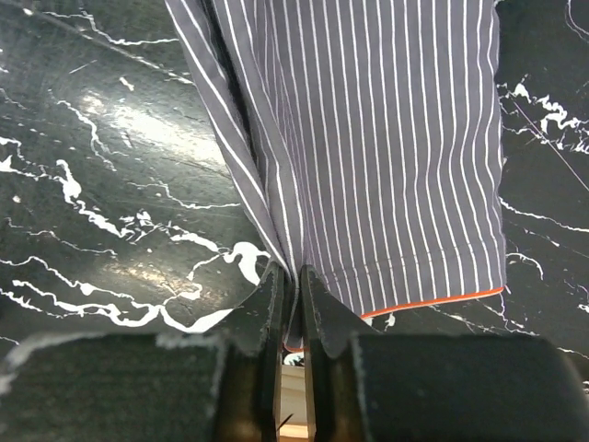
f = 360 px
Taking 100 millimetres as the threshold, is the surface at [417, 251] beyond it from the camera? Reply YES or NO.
YES
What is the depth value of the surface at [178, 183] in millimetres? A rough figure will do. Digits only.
192
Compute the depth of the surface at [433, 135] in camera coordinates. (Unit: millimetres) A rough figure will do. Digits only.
147
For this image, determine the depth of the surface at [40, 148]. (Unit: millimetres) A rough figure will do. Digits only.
186
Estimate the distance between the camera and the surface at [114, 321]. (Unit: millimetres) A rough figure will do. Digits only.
206
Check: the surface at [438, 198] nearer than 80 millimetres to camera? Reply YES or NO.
NO
